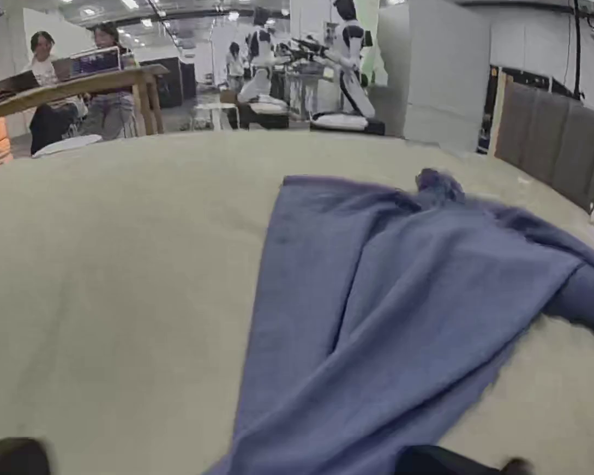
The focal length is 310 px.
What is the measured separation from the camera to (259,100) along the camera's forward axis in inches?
141.68

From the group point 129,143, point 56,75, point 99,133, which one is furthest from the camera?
point 99,133

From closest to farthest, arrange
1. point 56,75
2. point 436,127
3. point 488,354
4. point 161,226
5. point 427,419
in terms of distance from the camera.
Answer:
point 427,419 < point 488,354 < point 161,226 < point 56,75 < point 436,127

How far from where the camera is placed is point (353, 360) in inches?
6.73

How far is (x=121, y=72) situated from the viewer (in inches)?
50.43

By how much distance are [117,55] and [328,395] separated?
6.511ft

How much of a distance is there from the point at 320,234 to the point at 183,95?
7789 mm

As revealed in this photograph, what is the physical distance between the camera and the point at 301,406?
14.3 centimetres

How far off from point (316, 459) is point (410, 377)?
7.9cm

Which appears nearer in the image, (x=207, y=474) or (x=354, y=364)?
(x=207, y=474)

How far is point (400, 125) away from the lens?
3.14 metres

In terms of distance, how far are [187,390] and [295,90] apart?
4.04m

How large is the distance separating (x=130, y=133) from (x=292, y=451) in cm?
258.3

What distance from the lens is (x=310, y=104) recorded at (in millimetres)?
3689

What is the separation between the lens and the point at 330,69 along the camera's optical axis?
10.651ft

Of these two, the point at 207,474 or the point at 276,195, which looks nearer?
the point at 207,474

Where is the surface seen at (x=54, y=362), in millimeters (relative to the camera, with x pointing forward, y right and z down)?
(141, -150, 75)

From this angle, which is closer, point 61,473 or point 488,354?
point 61,473

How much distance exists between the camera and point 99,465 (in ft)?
0.32

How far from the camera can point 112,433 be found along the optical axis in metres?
0.11

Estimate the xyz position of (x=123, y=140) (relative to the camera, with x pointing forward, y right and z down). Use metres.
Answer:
(0.797, -0.489, -0.308)

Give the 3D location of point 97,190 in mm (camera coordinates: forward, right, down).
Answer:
(416, -303, -87)

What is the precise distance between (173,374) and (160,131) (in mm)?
2254
